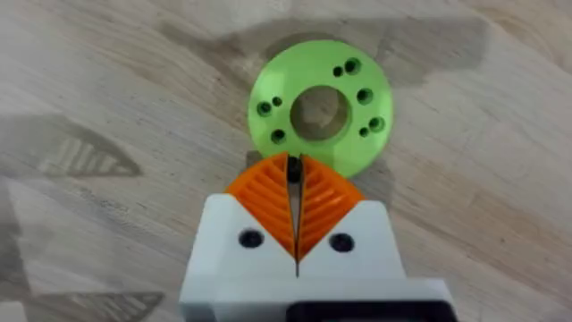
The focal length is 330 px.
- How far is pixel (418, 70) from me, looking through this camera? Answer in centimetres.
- 21.5 centimetres.
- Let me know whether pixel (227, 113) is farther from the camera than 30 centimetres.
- No.
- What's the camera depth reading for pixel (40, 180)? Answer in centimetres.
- 23.4 centimetres.
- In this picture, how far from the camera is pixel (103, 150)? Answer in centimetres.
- 22.8 centimetres.
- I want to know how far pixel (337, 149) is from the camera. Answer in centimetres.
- 20.8 centimetres.
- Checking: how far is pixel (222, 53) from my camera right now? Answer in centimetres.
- 21.2 centimetres.
